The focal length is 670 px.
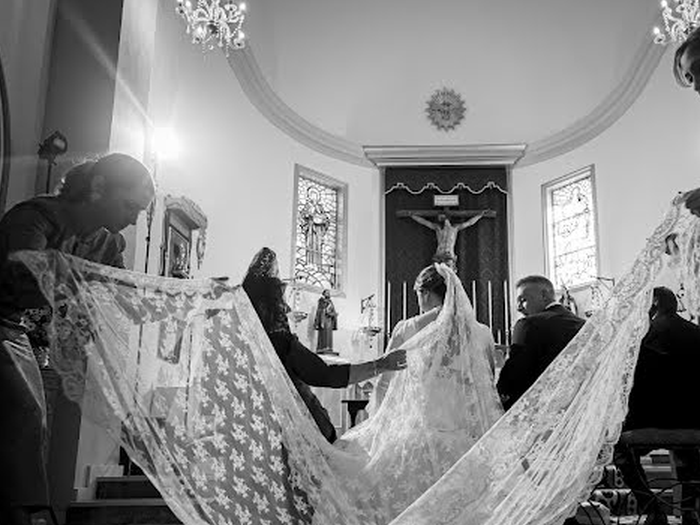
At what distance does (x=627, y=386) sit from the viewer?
203 centimetres

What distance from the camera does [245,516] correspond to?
74.7 inches

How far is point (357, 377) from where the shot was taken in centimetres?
275

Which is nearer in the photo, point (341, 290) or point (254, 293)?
point (254, 293)

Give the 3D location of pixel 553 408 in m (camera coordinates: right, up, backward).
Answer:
(0.66, -0.47, -2.08)

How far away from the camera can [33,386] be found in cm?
207

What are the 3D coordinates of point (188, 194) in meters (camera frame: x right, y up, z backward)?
(-1.70, 0.70, -7.80)

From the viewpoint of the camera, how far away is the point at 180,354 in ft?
6.88

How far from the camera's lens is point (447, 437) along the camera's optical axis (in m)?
2.75

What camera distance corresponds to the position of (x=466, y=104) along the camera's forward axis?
11331mm

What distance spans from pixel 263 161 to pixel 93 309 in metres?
8.51

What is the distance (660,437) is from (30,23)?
16.7ft

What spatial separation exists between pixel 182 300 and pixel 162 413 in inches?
13.7

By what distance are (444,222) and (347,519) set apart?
9417 millimetres

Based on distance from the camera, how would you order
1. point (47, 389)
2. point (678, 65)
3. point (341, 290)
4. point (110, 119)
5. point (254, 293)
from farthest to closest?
point (341, 290) → point (110, 119) → point (47, 389) → point (254, 293) → point (678, 65)

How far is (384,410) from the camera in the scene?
2.89m

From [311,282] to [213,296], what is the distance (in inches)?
330

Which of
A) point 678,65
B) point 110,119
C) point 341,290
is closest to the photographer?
point 678,65

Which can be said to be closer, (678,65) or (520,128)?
(678,65)

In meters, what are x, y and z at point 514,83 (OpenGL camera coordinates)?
(2.64, 2.82, -10.76)

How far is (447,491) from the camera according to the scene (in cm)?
191

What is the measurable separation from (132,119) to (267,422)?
4.51 meters

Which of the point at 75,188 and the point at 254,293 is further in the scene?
the point at 254,293
